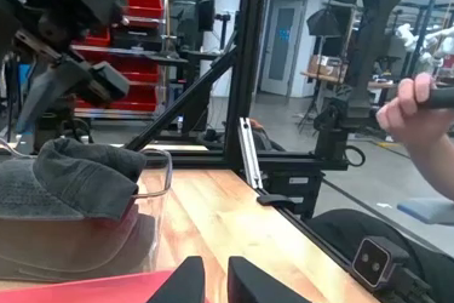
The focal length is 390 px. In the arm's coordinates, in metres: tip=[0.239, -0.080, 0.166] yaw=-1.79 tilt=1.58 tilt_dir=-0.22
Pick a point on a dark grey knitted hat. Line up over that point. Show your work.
Dark grey knitted hat: pixel (47, 187)
Going straight down, the gripper lands: below the picture
Error right in the picture: about -0.131 m
Error up in the picture: about 0.257 m
Picture right, in the arm's axes = (cos(yaw), sin(yaw)) = (cos(-1.79), sin(-1.79)) = (-0.217, -0.976)
Picture up, in the arm's axes = (-sin(yaw), cos(yaw)) = (0.976, -0.217)
Move = error right * picture right + error up * picture up = -0.131 * (-0.217, -0.976) + 0.257 * (0.976, -0.217) = (0.279, 0.072) m
Goal = tip + move = (0.239, -0.080) + (0.279, 0.072) = (0.518, -0.008) m
Length of the move = sqrt(0.279^2 + 0.072^2) = 0.288 m
Lined up before moving (within 0.02 m)? 0.288 >= 0.02, so no
